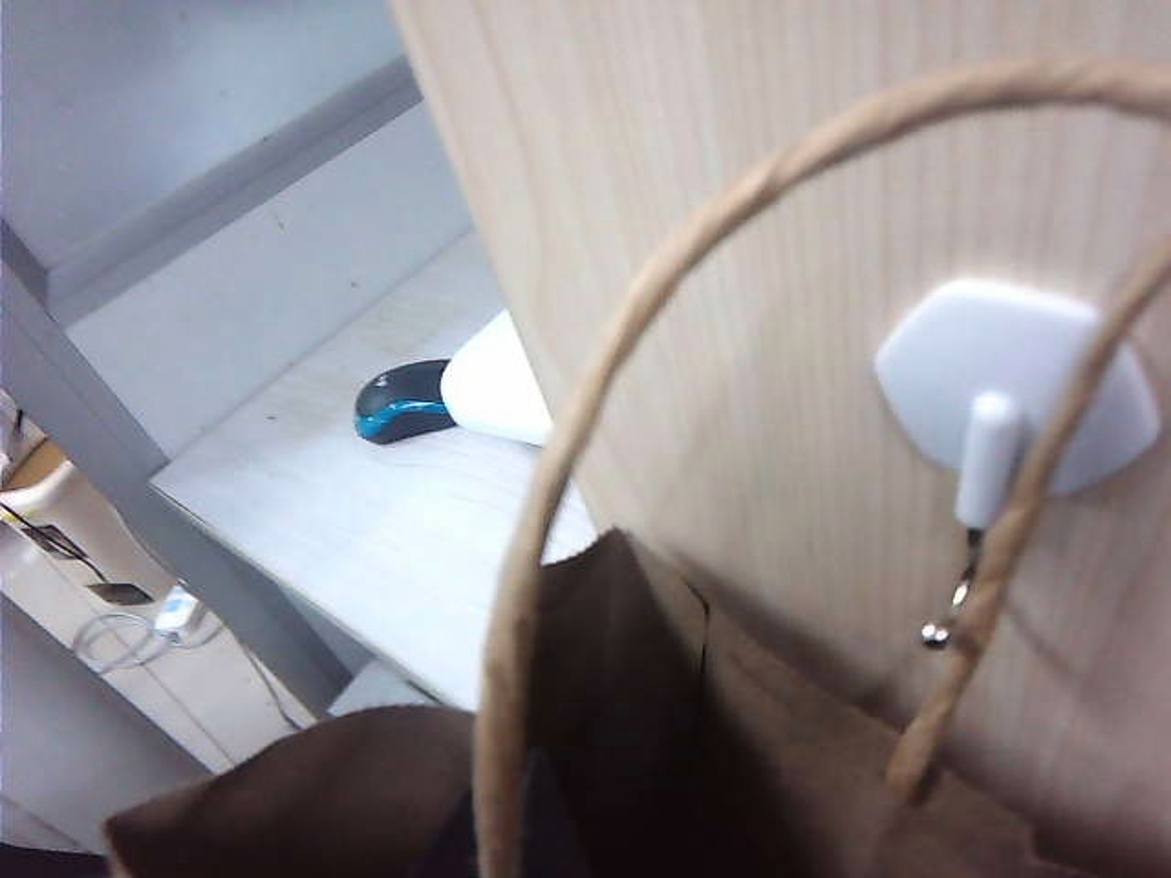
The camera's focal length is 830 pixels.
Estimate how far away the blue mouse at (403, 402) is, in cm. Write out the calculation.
True span ≈ 4.9 cm
Edges: (394, 368), (411, 433)
Span in the image = √((411 − 394)² + (433 − 368)²) = 67 px
Distance = focal length × true span / span in the image = 830 × 4.9 / 67 = 60.7 cm
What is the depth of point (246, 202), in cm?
64.2
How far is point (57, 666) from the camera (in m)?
0.689
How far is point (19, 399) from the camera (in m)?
0.565
